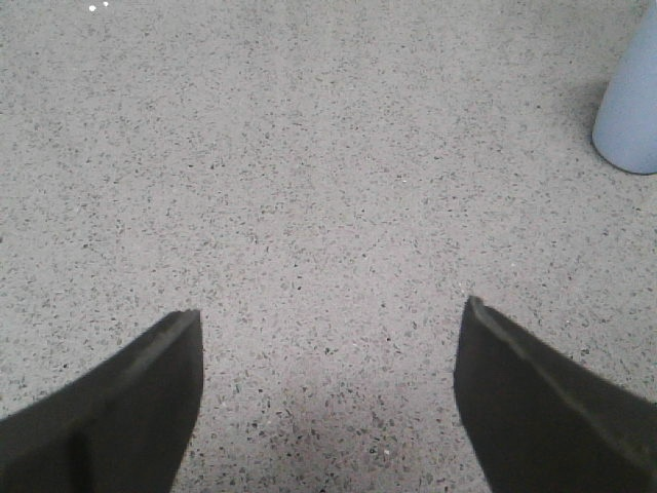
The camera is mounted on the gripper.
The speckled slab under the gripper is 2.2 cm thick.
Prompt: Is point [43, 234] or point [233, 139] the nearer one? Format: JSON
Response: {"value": "point [43, 234]"}

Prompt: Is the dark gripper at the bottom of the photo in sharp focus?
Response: No, the gripper looks blurry.

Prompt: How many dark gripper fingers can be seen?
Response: There are two dark gripper fingers.

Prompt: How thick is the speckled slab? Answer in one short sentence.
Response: The speckled slab is 2.2 cm thick.

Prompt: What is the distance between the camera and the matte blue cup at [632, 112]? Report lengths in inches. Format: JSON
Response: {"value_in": 12.2}

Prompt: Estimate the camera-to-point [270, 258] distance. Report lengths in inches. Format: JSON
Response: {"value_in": 11.5}

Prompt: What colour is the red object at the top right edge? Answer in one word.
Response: Blue

